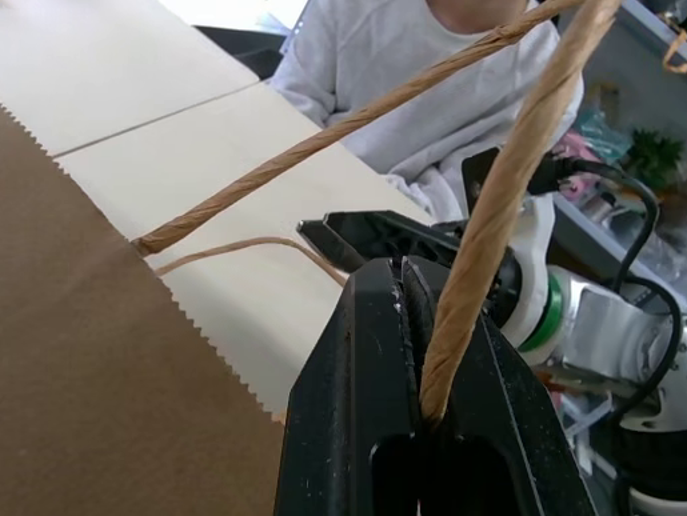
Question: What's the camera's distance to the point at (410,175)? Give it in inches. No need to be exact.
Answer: 34 inches, roughly.

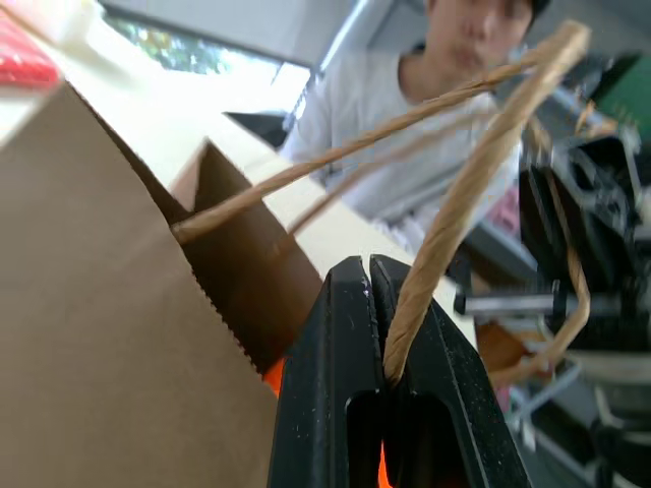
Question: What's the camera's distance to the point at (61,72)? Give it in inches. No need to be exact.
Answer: 18 inches, roughly.

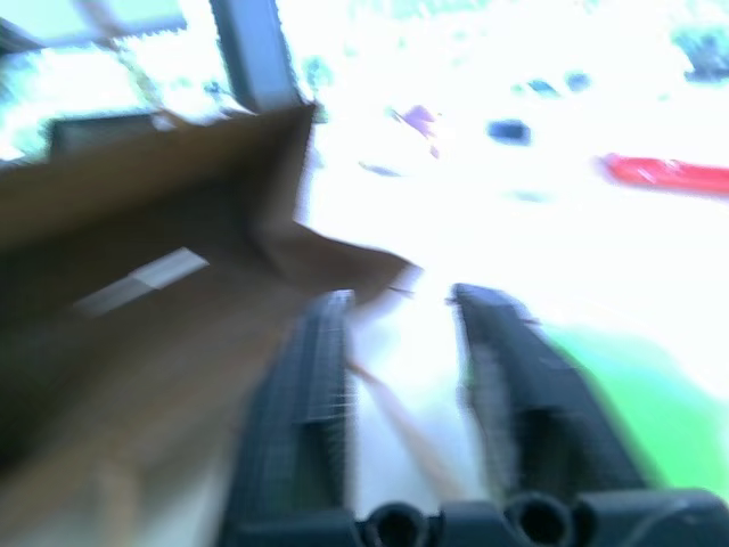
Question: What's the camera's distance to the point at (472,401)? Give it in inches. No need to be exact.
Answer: 3 inches, roughly.

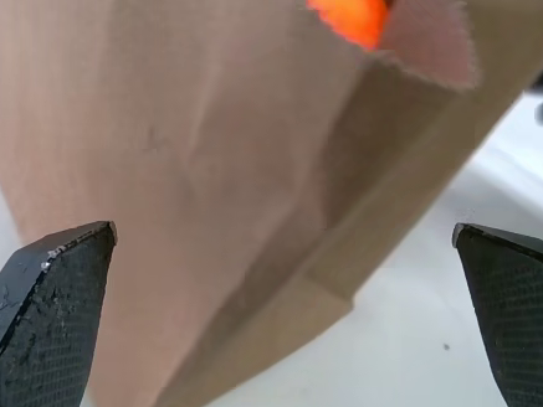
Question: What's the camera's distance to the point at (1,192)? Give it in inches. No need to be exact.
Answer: 8 inches, roughly.

